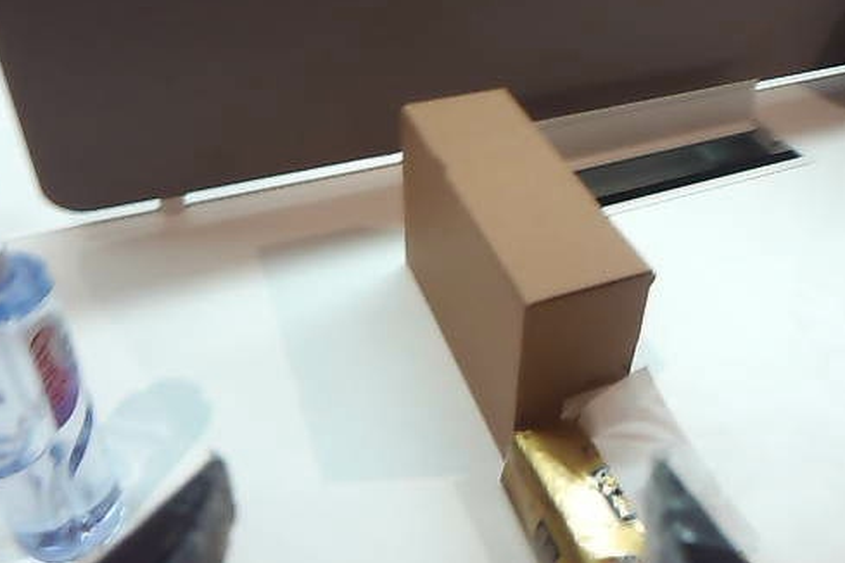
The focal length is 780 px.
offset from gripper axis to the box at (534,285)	Right by 2 centimetres; down by 21 centimetres
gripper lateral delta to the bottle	Left by 24 centimetres
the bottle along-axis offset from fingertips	23 centimetres
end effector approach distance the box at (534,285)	32 centimetres
